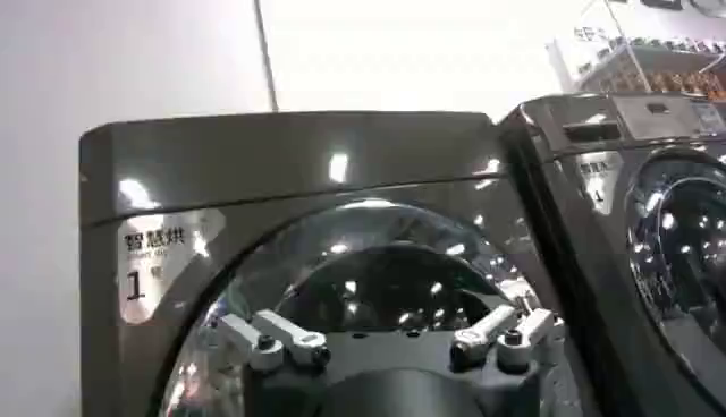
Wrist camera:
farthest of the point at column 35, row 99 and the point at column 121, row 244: The point at column 35, row 99
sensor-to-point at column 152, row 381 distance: 39.7 cm
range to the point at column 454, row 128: 63.5 cm
